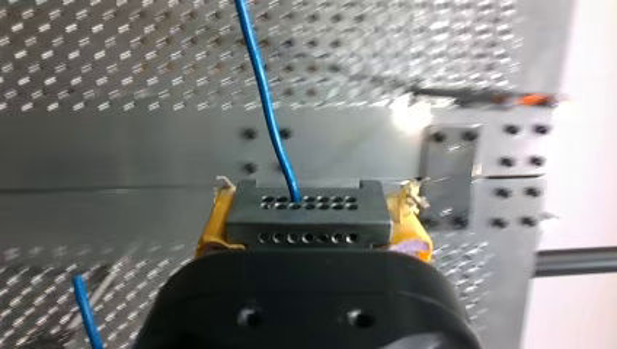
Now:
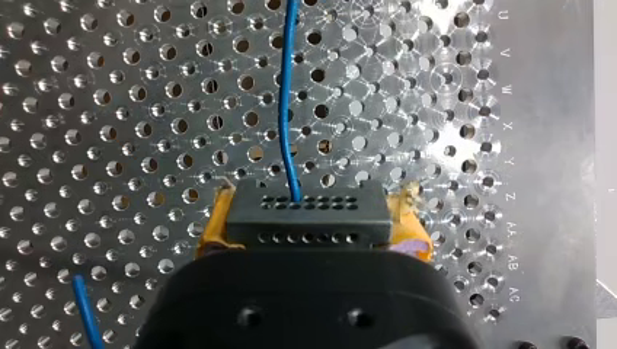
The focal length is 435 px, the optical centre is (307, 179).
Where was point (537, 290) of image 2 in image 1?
[521, 89]
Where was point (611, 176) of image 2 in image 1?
[575, 20]
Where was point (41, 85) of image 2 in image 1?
out of view
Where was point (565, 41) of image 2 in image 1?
out of view
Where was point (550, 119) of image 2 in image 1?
out of view
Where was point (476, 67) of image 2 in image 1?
out of view
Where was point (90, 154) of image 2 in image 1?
out of view
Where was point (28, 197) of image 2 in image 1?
out of view
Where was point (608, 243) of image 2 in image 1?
[567, 67]
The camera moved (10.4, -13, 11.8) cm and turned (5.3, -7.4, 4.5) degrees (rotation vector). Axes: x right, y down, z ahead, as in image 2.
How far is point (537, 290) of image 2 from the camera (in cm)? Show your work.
Match in image 1: (521, 89)
Lens distortion: small
Without the rotation = (521, 89) rotated by (-5.3, 7.4, -4.5) degrees = (584, 106)
Shift in y = 106 - 290 = -184 px
Pixels from centre = 106 - 179 = -73 px
Depth = (focal length * move down - pixels from centre * move ahead) / shift = (435 * (-13) - (-73) * 11.8) / (-184) = (-5655 - (-861.4)) / (-184) = -4793.6 / (-184) = 26.1 cm
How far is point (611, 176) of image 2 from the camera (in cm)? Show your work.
Match in image 1: (575, 20)
Lens distortion: small
Without the rotation = (575, 20) rotated by (-5.3, 7.4, -4.5) degrees = (636, 28)
Shift in y = 28 - 176 = -148 px
Pixels from centre = 28 - 179 = -151 px
Depth = (focal length * move down - pixels from centre * move ahead) / shift = (435 * (-13) - (-151) * 11.8) / (-148) = (-5655 - (-1781.8)) / (-148) = -3873.2 / (-148) = 26.2 cm
